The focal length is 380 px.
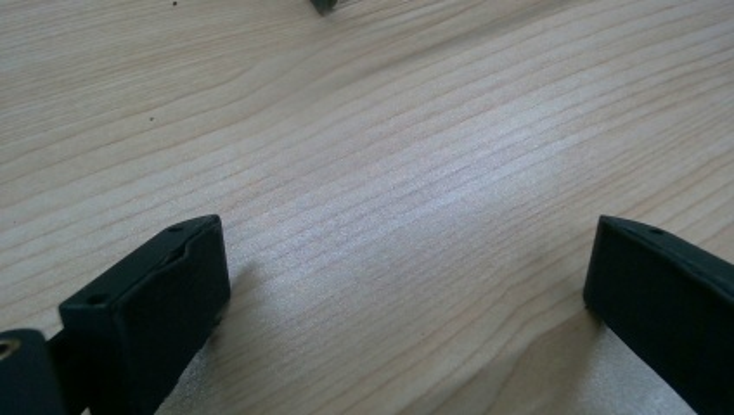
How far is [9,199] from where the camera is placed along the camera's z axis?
0.11 m

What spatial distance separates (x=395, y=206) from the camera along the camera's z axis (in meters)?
0.11

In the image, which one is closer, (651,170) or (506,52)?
(651,170)

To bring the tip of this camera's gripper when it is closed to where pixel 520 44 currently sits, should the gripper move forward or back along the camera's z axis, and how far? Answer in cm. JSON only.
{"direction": "forward", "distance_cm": 2.5}

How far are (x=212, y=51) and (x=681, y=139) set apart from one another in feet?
0.53

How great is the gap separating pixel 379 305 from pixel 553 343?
0.04 meters

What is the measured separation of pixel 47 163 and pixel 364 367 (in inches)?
4.52

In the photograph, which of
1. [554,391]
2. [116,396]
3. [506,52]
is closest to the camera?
[116,396]

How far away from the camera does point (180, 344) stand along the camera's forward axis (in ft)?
0.23

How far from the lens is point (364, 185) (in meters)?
0.11

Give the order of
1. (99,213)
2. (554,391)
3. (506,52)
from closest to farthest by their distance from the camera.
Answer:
(554,391)
(99,213)
(506,52)

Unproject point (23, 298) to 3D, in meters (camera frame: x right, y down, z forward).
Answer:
(-0.089, 0.024, 0.097)

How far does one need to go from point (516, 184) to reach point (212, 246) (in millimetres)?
86

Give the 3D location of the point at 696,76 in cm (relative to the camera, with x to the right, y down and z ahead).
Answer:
(11.6, -4.6, 13.1)

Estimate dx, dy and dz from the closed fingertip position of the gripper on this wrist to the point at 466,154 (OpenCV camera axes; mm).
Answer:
(21, -24, 3)

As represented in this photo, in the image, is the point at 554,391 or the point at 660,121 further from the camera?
the point at 660,121

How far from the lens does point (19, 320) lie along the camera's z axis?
95 mm

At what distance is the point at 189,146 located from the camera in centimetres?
11.9

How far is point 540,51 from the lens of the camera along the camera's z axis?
0.450 ft

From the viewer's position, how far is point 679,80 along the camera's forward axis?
0.13m

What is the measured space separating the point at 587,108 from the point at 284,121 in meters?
0.10

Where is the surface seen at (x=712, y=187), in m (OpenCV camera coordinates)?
(0.103, -0.006, 0.111)

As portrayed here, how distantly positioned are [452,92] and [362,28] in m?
0.04

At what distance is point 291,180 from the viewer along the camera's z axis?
0.370 ft

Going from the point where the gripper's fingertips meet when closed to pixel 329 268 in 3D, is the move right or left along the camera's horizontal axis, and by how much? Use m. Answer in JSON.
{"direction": "left", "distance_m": 0.020}

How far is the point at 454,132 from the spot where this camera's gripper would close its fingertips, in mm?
37

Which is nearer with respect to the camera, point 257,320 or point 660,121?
point 257,320
